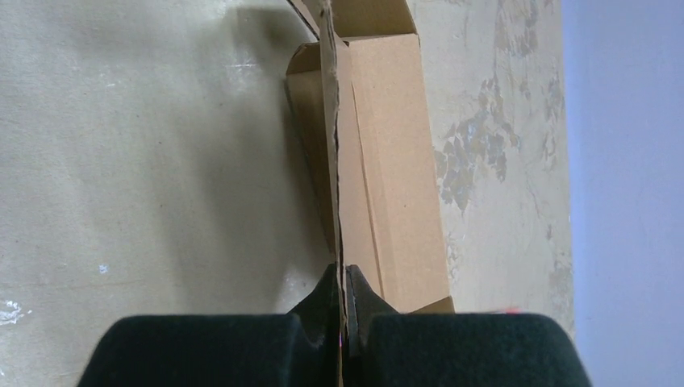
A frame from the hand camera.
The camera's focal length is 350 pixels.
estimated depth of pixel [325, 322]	8 cm
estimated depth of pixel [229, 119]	25 cm
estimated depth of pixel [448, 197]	39 cm
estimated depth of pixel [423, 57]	35 cm
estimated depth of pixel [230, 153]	25 cm
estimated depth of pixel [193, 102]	23 cm
